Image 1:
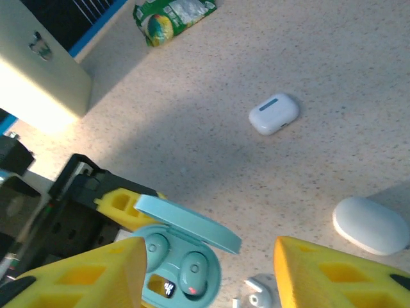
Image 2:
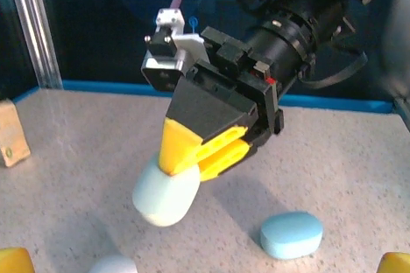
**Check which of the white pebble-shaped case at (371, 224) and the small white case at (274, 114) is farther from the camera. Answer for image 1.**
Farther: the small white case

